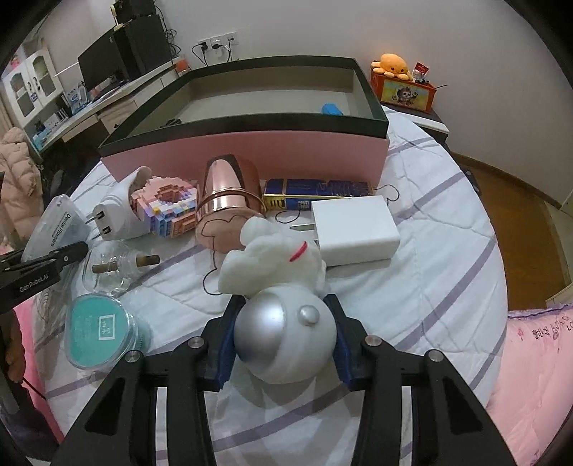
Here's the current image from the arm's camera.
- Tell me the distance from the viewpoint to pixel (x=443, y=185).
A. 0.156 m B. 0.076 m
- A
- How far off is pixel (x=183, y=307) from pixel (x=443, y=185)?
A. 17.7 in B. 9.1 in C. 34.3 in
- B
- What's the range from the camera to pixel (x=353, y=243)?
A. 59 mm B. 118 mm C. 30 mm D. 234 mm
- B
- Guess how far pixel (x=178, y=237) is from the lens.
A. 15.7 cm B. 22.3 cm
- A
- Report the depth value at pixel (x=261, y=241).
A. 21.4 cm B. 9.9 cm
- B
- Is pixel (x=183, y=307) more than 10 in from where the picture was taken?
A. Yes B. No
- B
